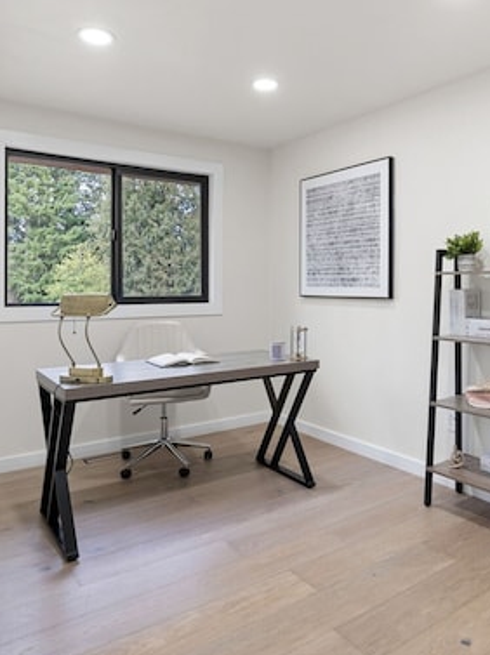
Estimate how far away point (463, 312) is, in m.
2.78
